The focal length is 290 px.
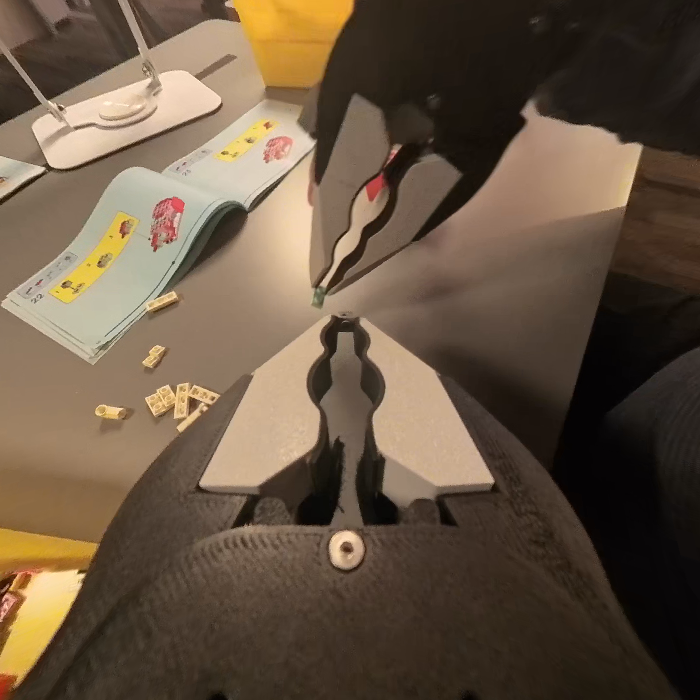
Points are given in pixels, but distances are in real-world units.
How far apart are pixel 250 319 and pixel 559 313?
9.26 inches

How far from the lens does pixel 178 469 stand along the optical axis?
67 mm

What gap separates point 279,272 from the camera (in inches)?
9.99

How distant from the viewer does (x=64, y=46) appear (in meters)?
2.469

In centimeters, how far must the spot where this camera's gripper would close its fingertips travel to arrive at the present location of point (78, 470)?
19.7

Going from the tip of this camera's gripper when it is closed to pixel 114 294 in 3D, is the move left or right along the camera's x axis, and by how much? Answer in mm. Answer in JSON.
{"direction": "left", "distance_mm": 202}

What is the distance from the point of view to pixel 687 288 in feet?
3.359

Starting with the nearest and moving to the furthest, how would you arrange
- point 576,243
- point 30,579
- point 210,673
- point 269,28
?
point 210,673
point 30,579
point 576,243
point 269,28

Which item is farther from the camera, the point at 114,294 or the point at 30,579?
the point at 114,294

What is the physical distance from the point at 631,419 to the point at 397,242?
233 mm

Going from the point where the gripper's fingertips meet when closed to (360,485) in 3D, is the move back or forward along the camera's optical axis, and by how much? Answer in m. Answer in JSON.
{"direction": "forward", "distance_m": 0.020}

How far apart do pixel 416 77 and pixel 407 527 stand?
6.32 inches

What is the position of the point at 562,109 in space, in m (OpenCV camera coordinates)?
(0.136, -0.153, 0.187)

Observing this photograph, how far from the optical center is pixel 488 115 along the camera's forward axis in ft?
0.427

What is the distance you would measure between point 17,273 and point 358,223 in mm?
320

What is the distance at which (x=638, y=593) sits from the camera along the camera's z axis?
0.603ft

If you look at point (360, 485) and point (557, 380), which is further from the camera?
point (557, 380)

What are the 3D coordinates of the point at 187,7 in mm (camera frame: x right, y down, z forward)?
(-1426, -3011, 2579)

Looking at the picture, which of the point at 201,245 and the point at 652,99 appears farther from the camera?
the point at 201,245

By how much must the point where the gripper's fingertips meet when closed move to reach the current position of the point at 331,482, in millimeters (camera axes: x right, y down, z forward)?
(-11, 94, 22)

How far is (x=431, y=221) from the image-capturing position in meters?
0.163

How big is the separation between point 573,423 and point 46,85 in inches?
143.65

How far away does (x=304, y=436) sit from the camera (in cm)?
7.5

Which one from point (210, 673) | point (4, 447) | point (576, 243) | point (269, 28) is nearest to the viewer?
point (210, 673)

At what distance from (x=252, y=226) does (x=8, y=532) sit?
10.30 inches

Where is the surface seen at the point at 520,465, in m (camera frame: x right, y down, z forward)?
(0.040, 0.027, 0.069)

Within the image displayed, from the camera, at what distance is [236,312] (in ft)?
0.775
